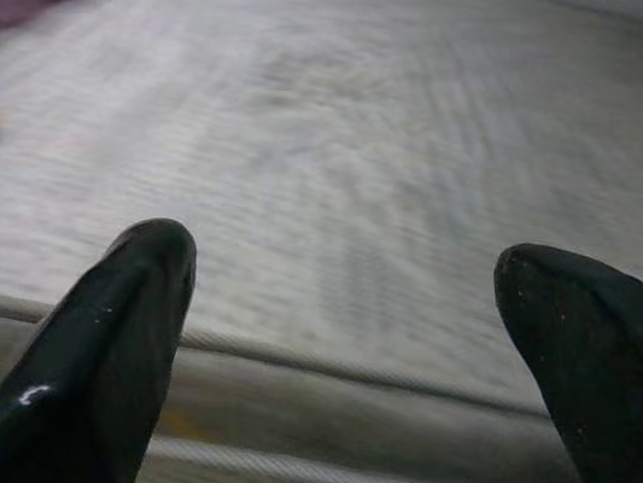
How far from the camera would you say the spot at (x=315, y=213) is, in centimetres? Close to 39.7 centimetres.
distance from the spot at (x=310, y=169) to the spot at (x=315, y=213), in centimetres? The distance is about 6.3 centimetres.
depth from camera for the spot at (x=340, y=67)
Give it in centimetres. Looks like 64.2 centimetres.
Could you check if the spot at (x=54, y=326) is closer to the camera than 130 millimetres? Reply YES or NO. YES
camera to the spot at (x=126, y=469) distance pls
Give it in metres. 0.073 metres or so.
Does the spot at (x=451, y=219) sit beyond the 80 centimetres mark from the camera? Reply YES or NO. NO
